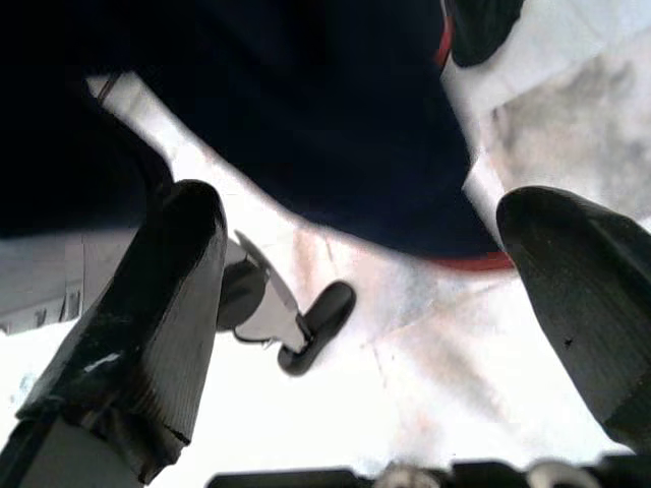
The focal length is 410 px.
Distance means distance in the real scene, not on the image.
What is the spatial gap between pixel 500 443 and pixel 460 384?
9.2 cm

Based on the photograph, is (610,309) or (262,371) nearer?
(610,309)

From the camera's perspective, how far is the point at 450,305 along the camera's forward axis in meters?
0.67

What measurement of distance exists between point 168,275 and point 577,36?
896 mm

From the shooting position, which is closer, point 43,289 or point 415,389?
point 43,289

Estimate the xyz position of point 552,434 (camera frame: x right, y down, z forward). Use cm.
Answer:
(31.2, 26.6, 56.7)

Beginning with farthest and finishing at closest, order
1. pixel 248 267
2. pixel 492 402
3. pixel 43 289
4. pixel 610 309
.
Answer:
pixel 492 402
pixel 248 267
pixel 43 289
pixel 610 309

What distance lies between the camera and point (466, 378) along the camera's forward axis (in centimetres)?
62.5

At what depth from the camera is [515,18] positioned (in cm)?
76.1

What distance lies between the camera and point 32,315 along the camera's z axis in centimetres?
23.5

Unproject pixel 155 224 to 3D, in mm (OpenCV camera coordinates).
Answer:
(-32, -3, 77)

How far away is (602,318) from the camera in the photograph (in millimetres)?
68

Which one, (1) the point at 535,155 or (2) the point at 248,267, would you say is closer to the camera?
(2) the point at 248,267

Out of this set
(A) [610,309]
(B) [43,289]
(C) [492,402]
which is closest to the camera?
(A) [610,309]

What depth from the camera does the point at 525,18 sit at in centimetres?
78.0

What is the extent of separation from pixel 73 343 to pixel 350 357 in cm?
66.9

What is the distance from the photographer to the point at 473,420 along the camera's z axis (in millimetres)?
605

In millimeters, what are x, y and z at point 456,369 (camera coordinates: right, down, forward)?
(200, 197, 634)

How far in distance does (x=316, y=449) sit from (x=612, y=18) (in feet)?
2.93

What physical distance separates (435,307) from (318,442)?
0.966ft

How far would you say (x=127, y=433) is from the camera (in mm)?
63

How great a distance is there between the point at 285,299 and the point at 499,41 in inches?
24.85

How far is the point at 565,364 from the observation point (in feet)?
0.27
